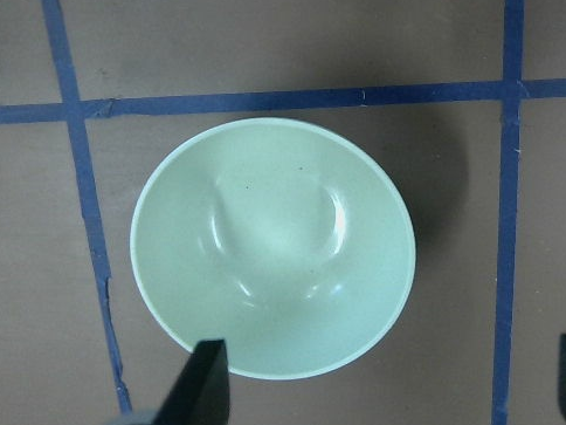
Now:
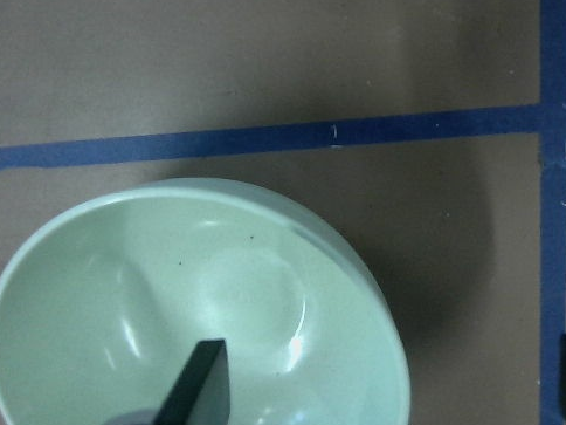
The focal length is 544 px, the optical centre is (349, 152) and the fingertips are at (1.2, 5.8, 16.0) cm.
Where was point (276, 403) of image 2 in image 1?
[310, 291]
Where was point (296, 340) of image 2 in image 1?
[327, 245]
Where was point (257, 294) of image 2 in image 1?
[301, 211]
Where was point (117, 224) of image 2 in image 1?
[217, 152]
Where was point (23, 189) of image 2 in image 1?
[134, 131]
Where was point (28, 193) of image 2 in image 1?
[137, 134]
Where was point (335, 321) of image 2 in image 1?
[358, 228]
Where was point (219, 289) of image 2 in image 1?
[273, 208]
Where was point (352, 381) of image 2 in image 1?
[370, 267]
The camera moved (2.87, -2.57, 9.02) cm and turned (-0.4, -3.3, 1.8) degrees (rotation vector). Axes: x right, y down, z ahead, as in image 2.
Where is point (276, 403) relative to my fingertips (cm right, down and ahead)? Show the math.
Match in image 1: (310, 291)
Lens distortion: small
With the camera's turn undone = (310, 291) rotated by (0.4, 3.3, -1.8) degrees = (346, 287)
Parallax in y = 287 − 403 = -116 px
Pixels from centre = 287 − 152 = 135 px
Depth = (focal length × move down − pixels from centre × move ahead) ÷ parallax = (544 × (-2.57) − 135 × 9.02) ÷ (-116) = (-1398.08 − 1217.7) ÷ (-116) = -2615.78 ÷ (-116) = 22.5 cm
Right of the camera = (x − centre x) × depth ÷ focal length = (276 − 349) × 22.5 ÷ 544 = -3.0 cm
Down from the camera = (y − centre y) × depth ÷ focal length = (403 − 152) × 22.5 ÷ 544 = 10.4 cm
From the fingertips = (right, down, depth) − fingertips = (-3.0, 10.4, 22.5) − (1.2, 5.8, 16.0) = (-4.2, 4.6, 6.5) cm
Between the fingers? no
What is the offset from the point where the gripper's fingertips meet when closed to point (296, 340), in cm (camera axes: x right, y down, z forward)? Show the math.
Match in image 1: (327, 245)
Lens distortion: small
With the camera's turn undone = (327, 245) rotated by (0.4, 3.3, -1.8) degrees = (361, 241)
Parallax in y = 241 − 340 = -99 px
Pixels from centre = 241 − 152 = 89 px
Depth = (focal length × move down − pixels from centre × move ahead) ÷ parallax = (544 × (-2.57) − 89 × 9.02) ÷ (-99) = (-1398.08 − 802.78) ÷ (-99) = -2200.86 ÷ (-99) = 22.2 cm
Right of the camera = (x − centre x) × depth ÷ focal length = (296 − 349) × 22.2 ÷ 544 = -2.2 cm
Down from the camera = (y − centre y) × depth ÷ focal length = (340 − 152) × 22.2 ÷ 544 = 7.7 cm
From the fingertips = (right, down, depth) − fingertips = (-2.2, 7.7, 22.2) − (1.2, 5.8, 16.0) = (-3.4, 1.9, 6.2) cm
Between the fingers? no
